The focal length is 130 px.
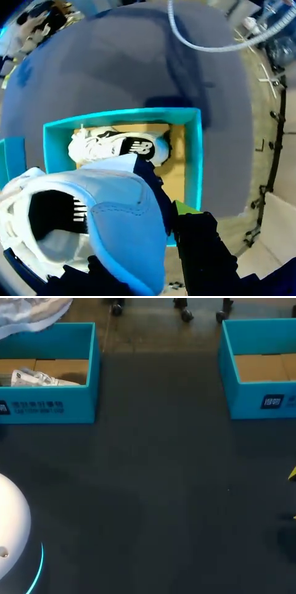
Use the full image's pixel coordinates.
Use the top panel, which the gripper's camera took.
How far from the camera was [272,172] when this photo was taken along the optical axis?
0.979 m

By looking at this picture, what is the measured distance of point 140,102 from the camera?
362 mm

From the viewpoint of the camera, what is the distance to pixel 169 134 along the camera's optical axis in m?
0.352

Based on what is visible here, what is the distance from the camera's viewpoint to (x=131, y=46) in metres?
0.354

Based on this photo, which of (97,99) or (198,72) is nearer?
(198,72)

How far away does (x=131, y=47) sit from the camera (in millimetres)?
354

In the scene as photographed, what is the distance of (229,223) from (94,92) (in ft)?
5.517

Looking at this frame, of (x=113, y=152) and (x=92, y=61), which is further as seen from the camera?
(x=92, y=61)

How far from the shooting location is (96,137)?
294mm

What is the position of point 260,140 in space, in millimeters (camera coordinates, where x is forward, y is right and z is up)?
(991, 1172, 92)

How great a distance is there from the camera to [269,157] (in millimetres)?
979

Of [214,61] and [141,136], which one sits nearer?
[141,136]

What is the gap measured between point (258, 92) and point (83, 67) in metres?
1.577

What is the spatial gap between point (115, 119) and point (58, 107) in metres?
0.320

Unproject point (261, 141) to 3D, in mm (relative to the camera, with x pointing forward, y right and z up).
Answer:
(991, 1182, 72)

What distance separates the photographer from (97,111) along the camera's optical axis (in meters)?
0.381

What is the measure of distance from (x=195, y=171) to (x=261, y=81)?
5.302 feet
